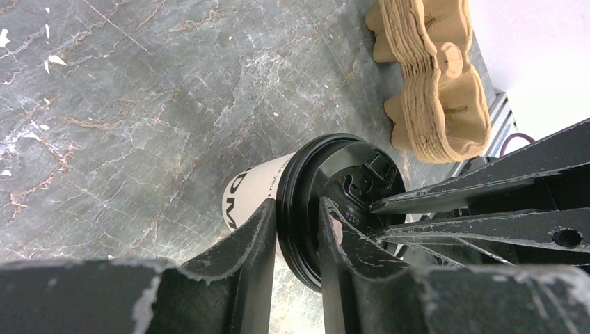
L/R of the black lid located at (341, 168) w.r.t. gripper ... Right
